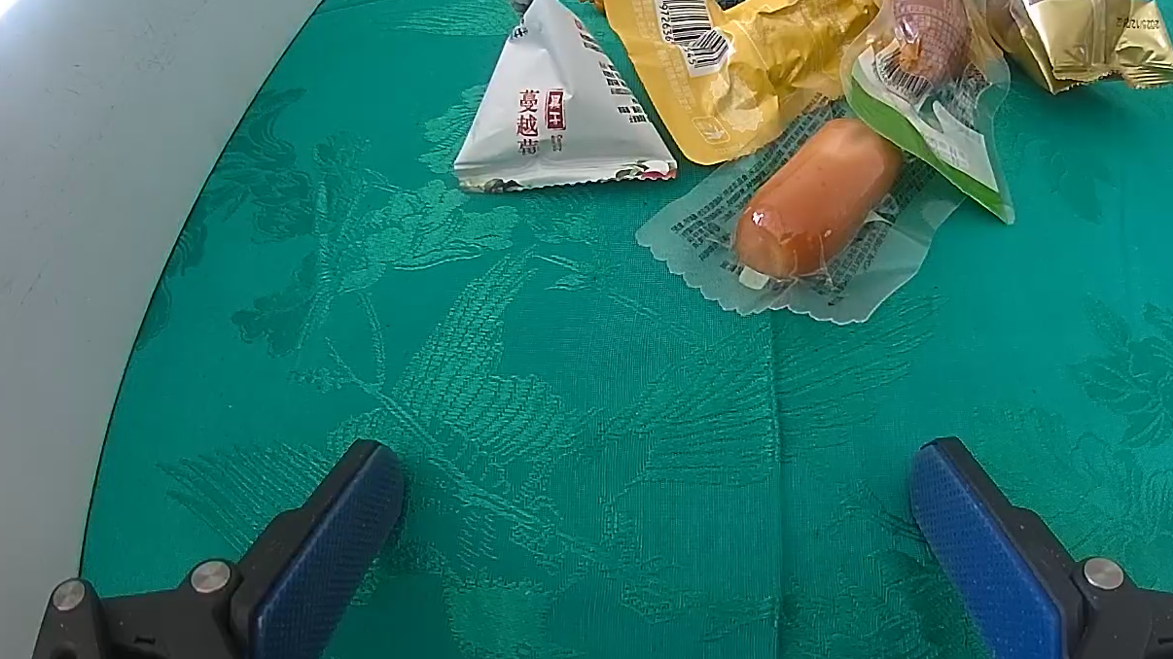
If you cropped inward from the left edge of this photo, which would be cut off first, the white triangular pack or the orange sausage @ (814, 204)? the white triangular pack
If this photo were flipped left-to-right, would the orange sausage appear to the left or right of the white triangular pack? left
If this picture were rotated 90 degrees clockwise, which of the yellow pouch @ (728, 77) or the orange sausage would be further left? the orange sausage
Turn the image a quarter turn anticlockwise: which of the yellow pouch or the orange sausage is then nearer the right-hand edge? the orange sausage
